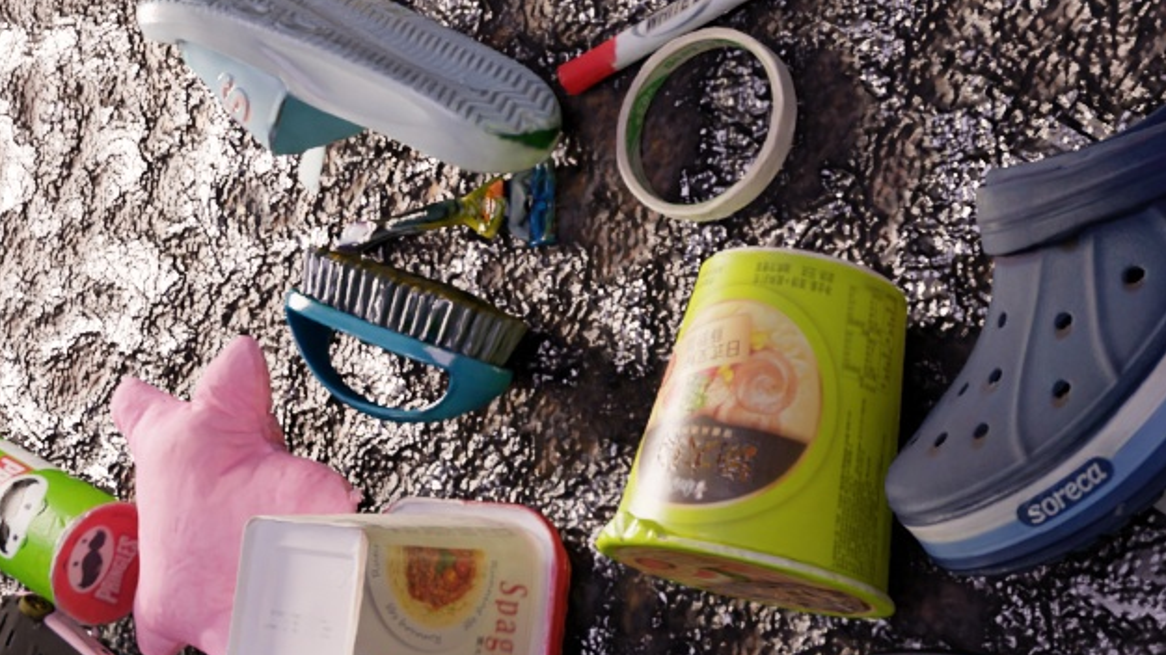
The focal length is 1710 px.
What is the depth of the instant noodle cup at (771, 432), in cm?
65.4
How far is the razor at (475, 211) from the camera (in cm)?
84.9
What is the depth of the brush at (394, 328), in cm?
82.7
